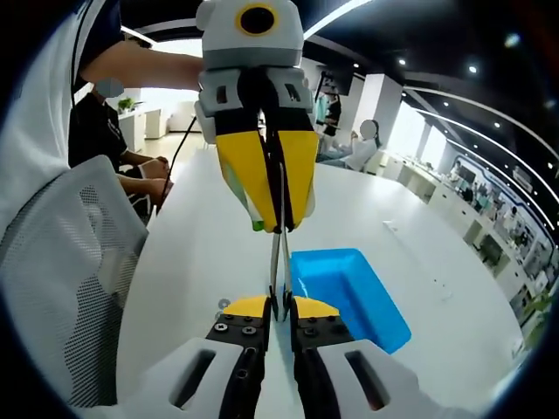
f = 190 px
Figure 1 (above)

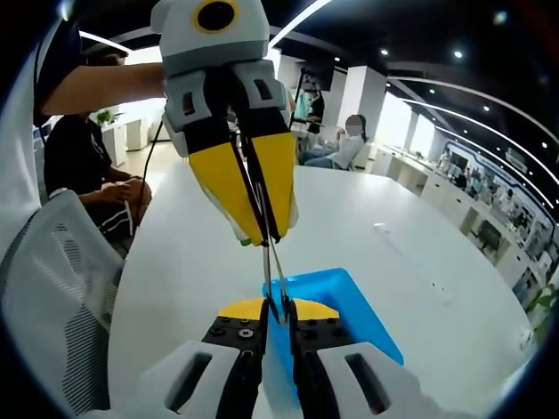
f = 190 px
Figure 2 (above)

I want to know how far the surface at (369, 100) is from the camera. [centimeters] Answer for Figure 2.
338.6 cm
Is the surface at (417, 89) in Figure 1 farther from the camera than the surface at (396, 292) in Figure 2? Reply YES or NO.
YES
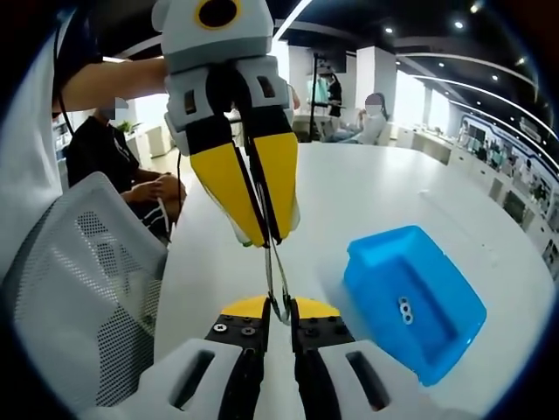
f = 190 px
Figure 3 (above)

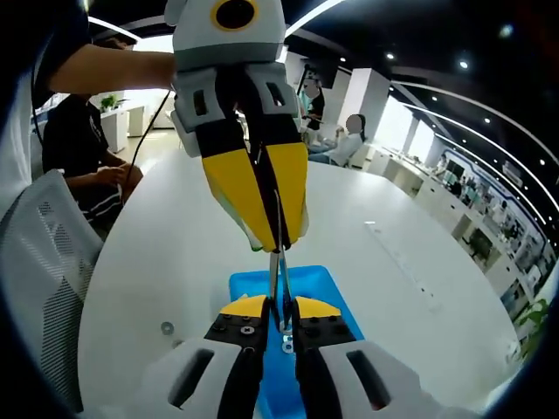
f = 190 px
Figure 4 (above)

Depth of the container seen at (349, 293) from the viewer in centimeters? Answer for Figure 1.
25.3 cm
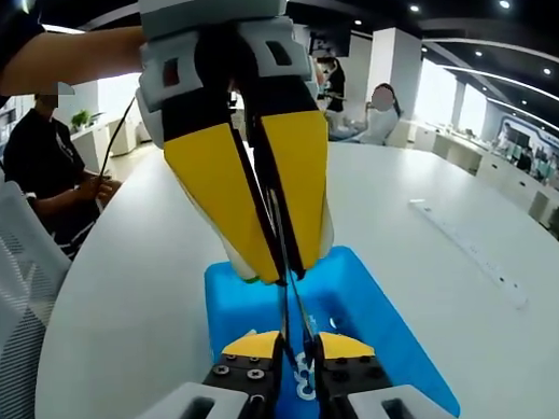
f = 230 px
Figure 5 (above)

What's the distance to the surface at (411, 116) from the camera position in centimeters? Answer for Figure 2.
401.4 cm
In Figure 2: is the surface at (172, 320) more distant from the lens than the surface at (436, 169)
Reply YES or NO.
NO
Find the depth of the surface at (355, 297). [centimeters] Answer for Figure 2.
21.6 cm
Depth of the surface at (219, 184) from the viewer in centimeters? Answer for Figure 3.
7.2 cm
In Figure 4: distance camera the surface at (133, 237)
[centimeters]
23.3 cm
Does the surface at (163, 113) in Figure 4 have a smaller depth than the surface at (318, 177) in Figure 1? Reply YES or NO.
NO
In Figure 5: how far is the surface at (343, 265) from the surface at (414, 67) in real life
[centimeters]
471.6 cm
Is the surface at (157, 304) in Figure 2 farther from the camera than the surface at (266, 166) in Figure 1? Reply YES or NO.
YES
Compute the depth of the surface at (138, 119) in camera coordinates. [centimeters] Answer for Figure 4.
254.9 cm
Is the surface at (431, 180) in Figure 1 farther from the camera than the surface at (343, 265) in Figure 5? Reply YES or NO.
YES
